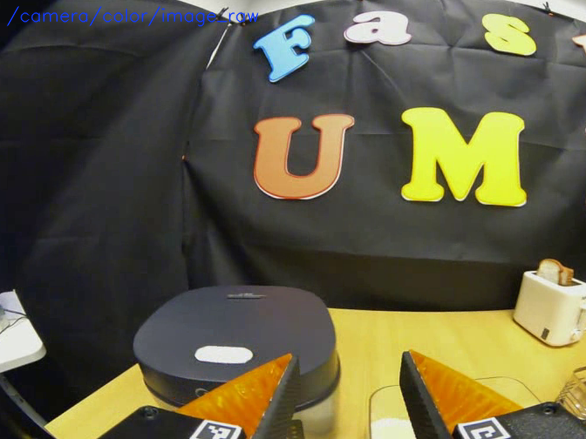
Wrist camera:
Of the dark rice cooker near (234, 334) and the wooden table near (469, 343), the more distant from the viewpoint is the wooden table.
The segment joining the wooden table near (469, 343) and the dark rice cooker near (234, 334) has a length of 494 mm.
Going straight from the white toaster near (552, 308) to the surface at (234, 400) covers 599 mm.
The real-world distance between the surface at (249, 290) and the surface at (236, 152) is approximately 601 mm.
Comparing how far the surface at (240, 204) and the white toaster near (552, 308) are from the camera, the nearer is the white toaster near (552, 308).
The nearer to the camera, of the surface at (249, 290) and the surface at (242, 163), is the surface at (249, 290).
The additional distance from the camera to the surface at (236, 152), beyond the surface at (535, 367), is 567 mm.
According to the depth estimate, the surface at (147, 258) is 821 mm from the camera.
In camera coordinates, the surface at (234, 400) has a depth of 90 mm.
